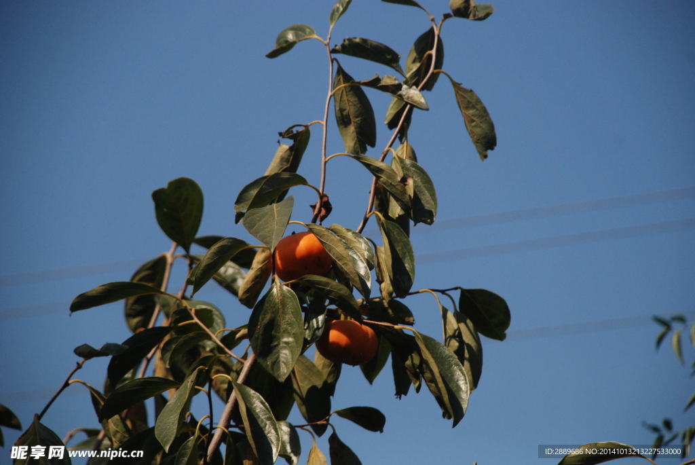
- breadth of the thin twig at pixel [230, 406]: 0.9cm
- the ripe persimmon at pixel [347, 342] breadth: 6.9cm
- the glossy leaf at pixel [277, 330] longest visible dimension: 10.8cm
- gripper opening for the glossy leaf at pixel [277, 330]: 5.9cm
